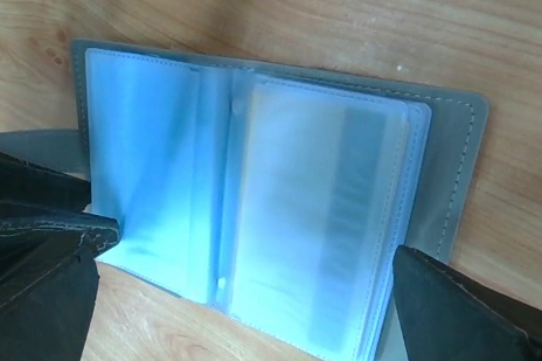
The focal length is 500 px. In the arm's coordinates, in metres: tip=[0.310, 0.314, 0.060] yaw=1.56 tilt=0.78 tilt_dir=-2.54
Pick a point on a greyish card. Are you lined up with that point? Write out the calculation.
Greyish card: pixel (354, 216)
Spot straight below the gripper: (272, 231)
Offset right in the image ≈ 0.030 m
Offset up in the image ≈ 0.009 m
Image right, in the arm's axes = (cos(yaw), sin(yaw)) = (cos(1.56), sin(1.56)) = (0.011, 1.000)
Image up, in the arm's axes = (-sin(yaw), cos(yaw)) = (-1.000, 0.011)
Move = offset right * image right + offset up * image up = 0.030 * (0.011, 1.000) + 0.009 * (-1.000, 0.011) = (-0.009, 0.030) m
Goal = tip + move = (0.310, 0.314) + (-0.009, 0.030) = (0.301, 0.344) m
Distance to move = sqrt((-0.009)^2 + 0.030^2) = 0.031 m
Lined up (within 0.02 m)? 0.031 >= 0.02, so no
